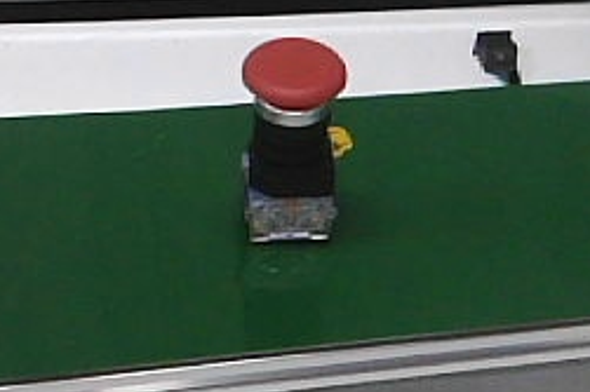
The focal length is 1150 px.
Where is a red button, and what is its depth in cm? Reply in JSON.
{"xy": [295, 76], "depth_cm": 40.5}
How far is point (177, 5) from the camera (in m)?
0.682
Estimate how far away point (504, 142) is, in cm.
50.7
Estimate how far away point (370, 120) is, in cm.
51.1
